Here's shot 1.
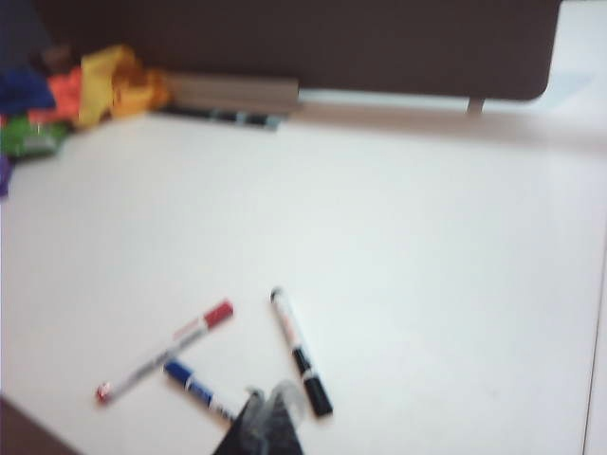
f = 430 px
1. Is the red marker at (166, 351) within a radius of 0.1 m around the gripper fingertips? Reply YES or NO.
NO.
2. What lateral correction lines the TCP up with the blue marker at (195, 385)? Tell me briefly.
Something like 0.094 m left.
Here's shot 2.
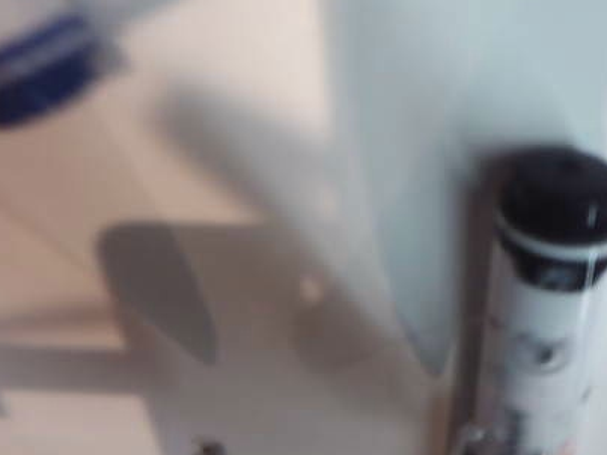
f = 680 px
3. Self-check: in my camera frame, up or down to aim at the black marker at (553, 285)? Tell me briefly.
Shift up.
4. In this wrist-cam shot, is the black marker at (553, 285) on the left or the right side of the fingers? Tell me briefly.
Right.
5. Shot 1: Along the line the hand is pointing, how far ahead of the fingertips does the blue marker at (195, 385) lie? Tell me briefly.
About 0.184 m, forward only.
